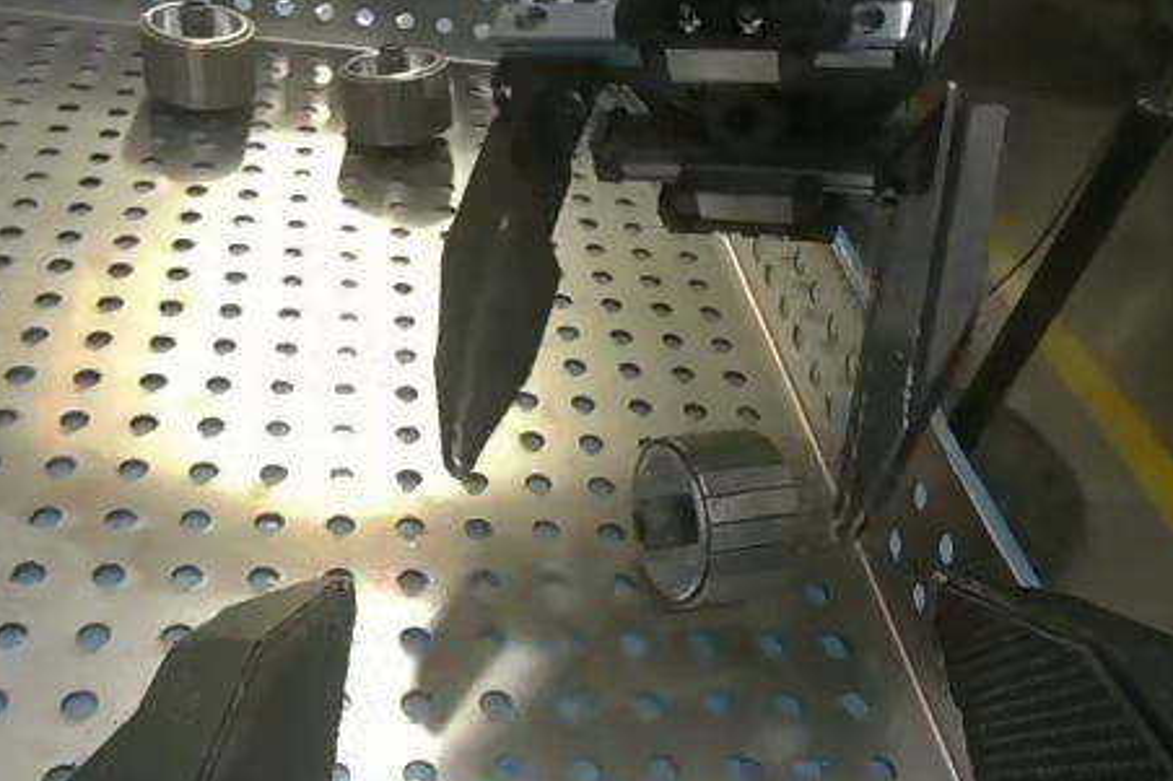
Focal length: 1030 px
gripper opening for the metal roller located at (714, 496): 0.036 meters.
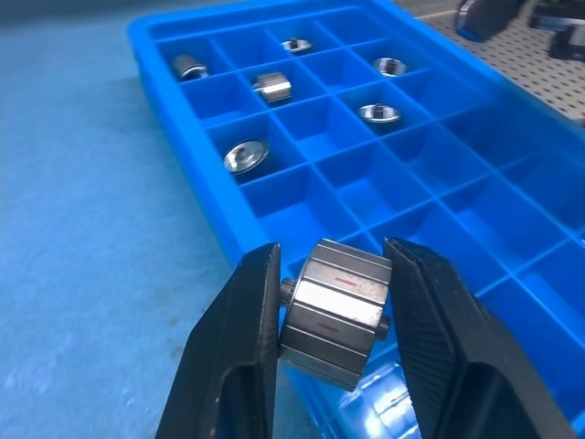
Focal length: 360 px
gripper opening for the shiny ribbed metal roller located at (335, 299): 0.028 meters.
